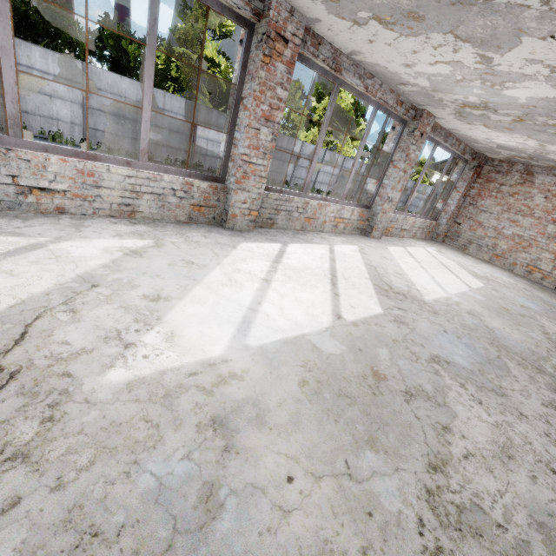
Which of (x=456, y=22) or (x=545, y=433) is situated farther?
(x=456, y=22)

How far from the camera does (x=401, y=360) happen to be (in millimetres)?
2732

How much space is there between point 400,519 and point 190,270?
2.72 m

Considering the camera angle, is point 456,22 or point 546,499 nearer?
point 546,499

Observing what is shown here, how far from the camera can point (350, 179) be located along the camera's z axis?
655 cm

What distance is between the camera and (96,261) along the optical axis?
278cm

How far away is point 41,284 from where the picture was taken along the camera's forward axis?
2.25 m

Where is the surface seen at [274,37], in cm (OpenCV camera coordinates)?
(-4, -328, 380)

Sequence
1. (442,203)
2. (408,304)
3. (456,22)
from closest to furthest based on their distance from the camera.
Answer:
(456,22) < (408,304) < (442,203)

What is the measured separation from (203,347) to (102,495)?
3.41 feet

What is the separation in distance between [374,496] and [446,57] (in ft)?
16.9

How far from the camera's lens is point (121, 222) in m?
3.83

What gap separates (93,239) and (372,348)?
3287mm

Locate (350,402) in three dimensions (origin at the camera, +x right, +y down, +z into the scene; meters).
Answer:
(0.53, 0.92, 2.04)

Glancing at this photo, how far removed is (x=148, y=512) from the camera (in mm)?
1171

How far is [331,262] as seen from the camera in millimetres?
4832

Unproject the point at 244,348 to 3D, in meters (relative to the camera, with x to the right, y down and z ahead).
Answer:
(-0.27, 0.57, 2.24)

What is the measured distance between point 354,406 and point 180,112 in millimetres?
19368

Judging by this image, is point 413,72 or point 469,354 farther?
point 413,72

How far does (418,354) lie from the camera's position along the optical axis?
2.90 metres

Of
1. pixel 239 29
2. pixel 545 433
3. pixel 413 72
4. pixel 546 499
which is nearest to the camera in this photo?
pixel 546 499

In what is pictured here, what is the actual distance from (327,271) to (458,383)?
7.43ft

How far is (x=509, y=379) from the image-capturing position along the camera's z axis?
2980 mm
